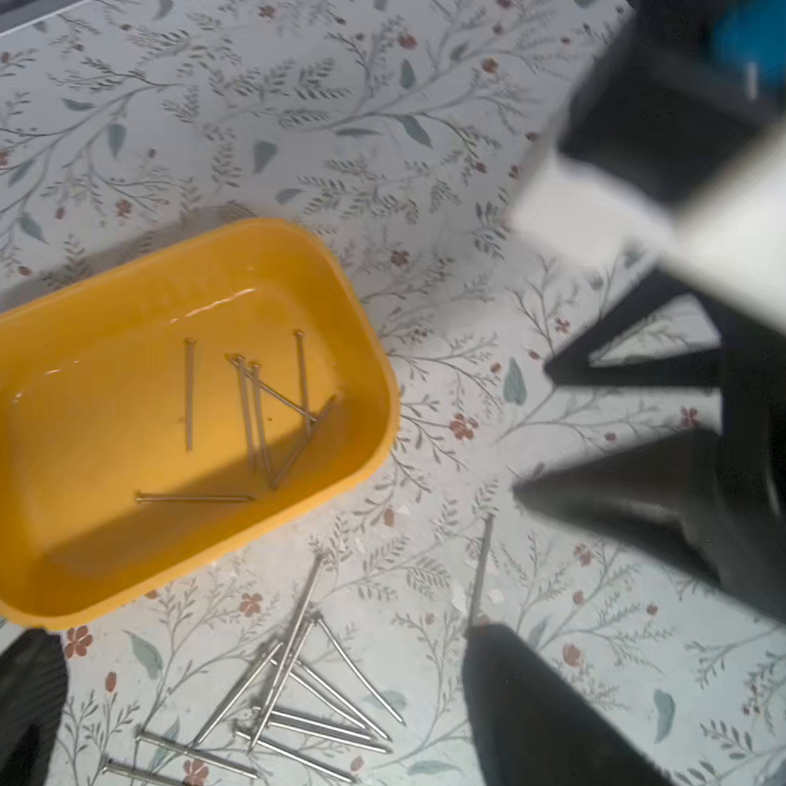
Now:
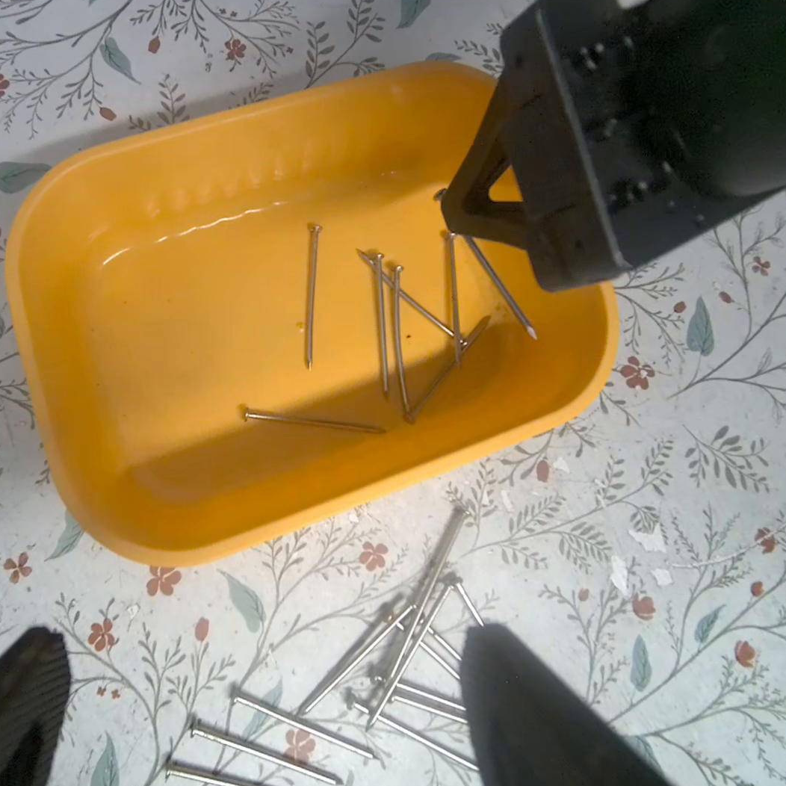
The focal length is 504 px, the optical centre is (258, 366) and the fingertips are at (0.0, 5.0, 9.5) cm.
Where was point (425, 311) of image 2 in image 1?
[282, 397]
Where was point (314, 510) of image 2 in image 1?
[187, 563]
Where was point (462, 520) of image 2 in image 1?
[322, 566]
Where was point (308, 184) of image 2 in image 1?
[183, 310]
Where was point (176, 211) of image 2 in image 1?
[76, 345]
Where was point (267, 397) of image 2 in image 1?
[157, 482]
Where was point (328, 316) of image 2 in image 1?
[204, 411]
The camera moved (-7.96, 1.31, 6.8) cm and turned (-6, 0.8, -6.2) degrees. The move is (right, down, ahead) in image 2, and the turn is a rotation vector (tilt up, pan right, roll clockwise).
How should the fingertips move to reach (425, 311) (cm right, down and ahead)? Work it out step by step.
Match in image 1: (282, 397)
Lens distortion: small
Without the rotation = (282, 397) rotated by (6, -0.8, 6.2) degrees = (274, 346)
Parallax in x = 274 - 425 = -151 px
Pixels from centre = 274 - 258 = 16 px
Depth = (focal length · move right - pixels from centre · move ahead) / parallax = (504 · (-7.96) - 16 · 6.8) / (-151) = (-4011.84 - 108.8) / (-151) = -4120.64 / (-151) = 27.3 cm
Right of the camera ≈ 9.1 cm
Down from the camera ≈ -2.8 cm
From the fingertips = (right, down, depth) - fingertips = (9.1, -2.8, 27.3) - (0.0, 5.0, 9.5) = (9.1, -7.8, 17.8) cm
Between the fingers? no
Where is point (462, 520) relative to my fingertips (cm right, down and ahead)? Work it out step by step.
Match in image 1: (322, 566)
Lens distortion: small
Without the rotation = (322, 566) rotated by (6, -0.8, 6.2) degrees = (294, 512)
Parallax in x = 294 - 462 = -168 px
Pixels from centre = 294 - 258 = 36 px
Depth = (focal length · move right - pixels from centre · move ahead) / parallax = (504 · (-7.96) - 36 · 6.8) / (-168) = (-4011.84 - 244.8) / (-168) = -4256.64 / (-168) = 25.3 cm
Right of the camera ≈ 10.3 cm
Down from the camera ≈ 7.3 cm
From the fingertips = (right, down, depth) - fingertips = (10.3, 7.3, 25.3) - (0.0, 5.0, 9.5) = (10.3, 2.3, 15.8) cm
Between the fingers? no
